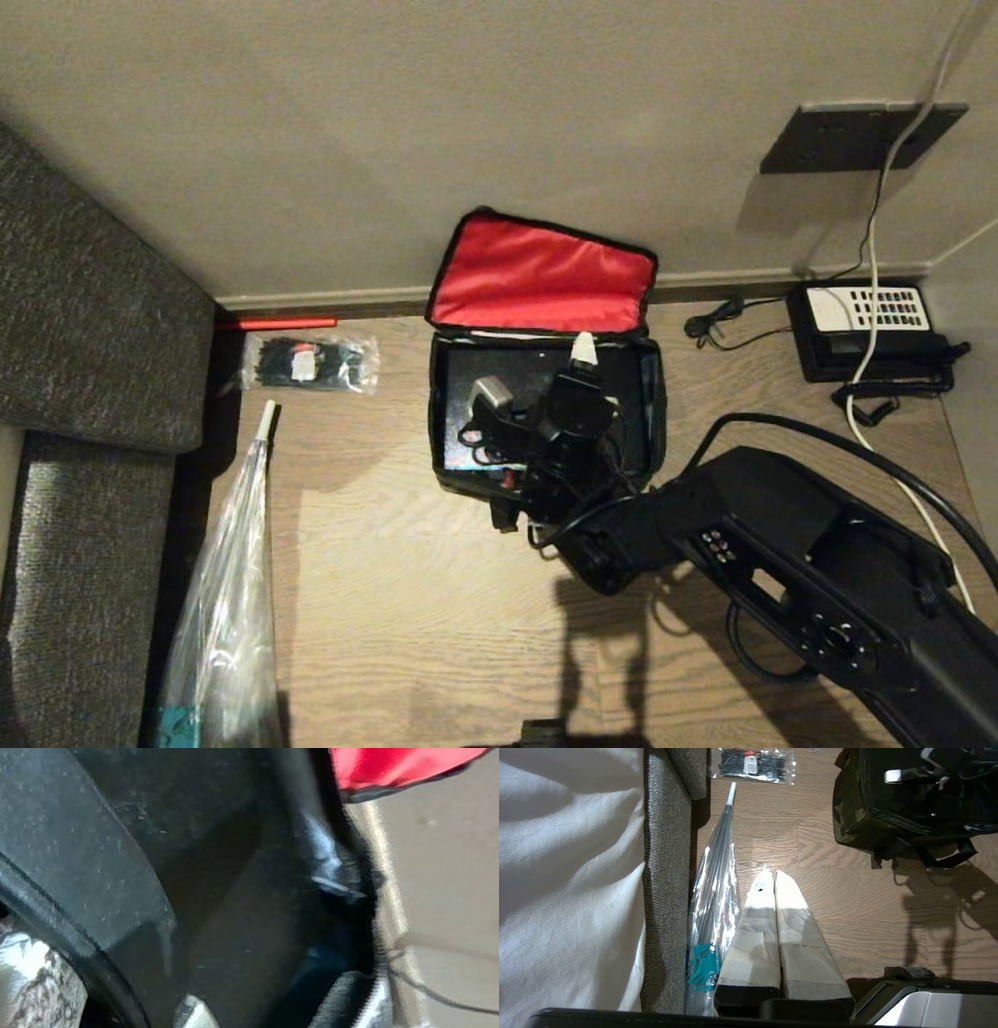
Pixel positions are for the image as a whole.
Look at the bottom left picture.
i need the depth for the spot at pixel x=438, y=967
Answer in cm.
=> 55.2cm
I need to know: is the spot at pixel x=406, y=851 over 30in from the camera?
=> no
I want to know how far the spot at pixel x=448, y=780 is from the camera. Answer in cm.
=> 34.3cm
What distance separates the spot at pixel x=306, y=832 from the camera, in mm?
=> 197mm
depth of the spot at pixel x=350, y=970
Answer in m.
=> 0.224m
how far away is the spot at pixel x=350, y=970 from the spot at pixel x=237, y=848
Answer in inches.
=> 3.1in
